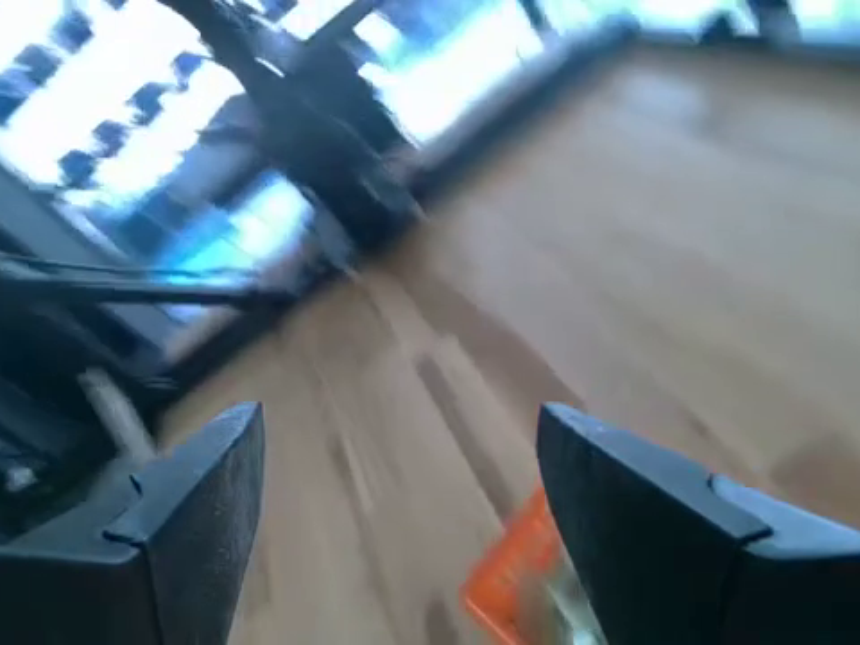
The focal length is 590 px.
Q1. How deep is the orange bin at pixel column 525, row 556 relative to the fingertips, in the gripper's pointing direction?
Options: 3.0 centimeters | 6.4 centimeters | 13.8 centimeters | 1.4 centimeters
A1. 13.8 centimeters

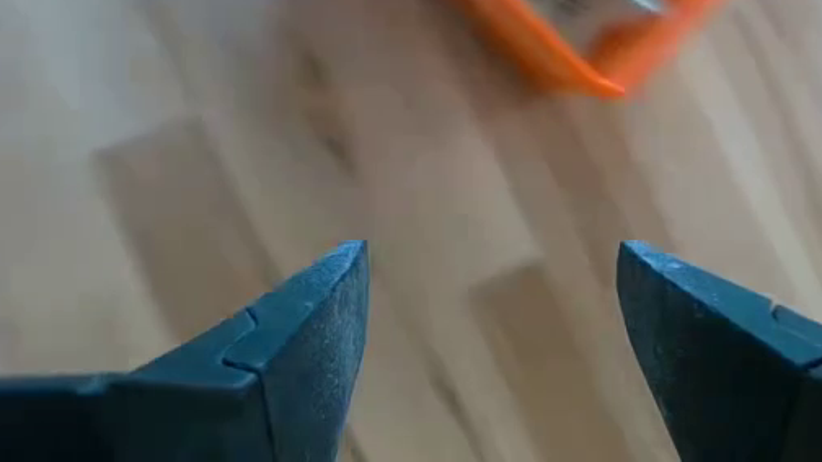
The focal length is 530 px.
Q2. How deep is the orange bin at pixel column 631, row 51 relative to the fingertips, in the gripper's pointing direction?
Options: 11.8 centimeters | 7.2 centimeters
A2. 11.8 centimeters

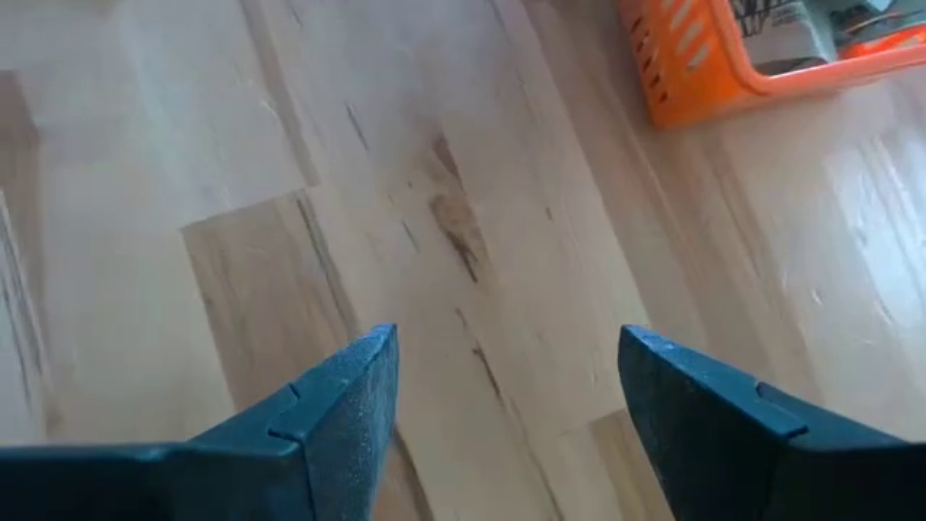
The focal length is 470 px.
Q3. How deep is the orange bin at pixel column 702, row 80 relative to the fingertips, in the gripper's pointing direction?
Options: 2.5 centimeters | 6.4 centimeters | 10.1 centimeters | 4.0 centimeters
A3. 4.0 centimeters

